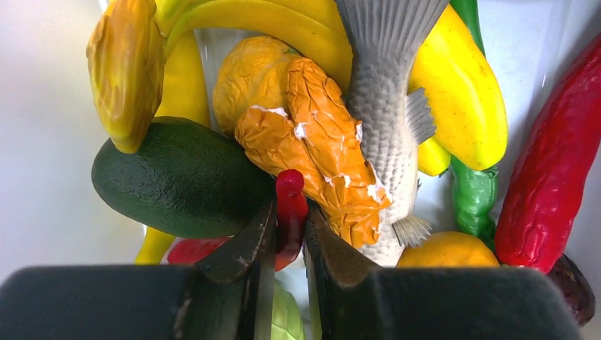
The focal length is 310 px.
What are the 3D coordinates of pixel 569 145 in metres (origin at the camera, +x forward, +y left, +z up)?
(0.156, -0.142, 0.014)

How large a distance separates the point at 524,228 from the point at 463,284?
0.16m

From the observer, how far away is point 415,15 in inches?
4.53

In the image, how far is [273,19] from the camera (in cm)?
13.1

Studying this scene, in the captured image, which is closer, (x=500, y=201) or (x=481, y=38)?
(x=481, y=38)

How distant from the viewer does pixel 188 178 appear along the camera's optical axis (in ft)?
0.42

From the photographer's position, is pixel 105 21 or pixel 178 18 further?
pixel 178 18

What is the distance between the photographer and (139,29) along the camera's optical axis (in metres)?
0.09

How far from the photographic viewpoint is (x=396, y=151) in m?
0.14

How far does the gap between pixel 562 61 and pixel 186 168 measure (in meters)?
0.20

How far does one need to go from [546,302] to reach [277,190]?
0.10 metres

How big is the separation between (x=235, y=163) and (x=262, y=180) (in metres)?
0.02

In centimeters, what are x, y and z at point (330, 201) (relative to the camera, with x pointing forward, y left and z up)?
(13.4, -1.6, -1.2)

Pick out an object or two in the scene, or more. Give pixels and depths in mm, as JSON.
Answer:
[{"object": "grey fish", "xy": [383, 128], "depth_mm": 135}, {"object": "big red pepper", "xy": [560, 163], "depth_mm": 157}, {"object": "slim red chilli", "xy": [292, 191], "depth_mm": 120}, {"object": "dark green avocado", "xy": [178, 177], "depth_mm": 127}]

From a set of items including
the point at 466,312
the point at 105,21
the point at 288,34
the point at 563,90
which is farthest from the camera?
the point at 563,90

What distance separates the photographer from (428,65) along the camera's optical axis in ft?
0.40

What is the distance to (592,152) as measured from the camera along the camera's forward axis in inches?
6.13

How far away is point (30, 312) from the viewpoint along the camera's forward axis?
3.1cm
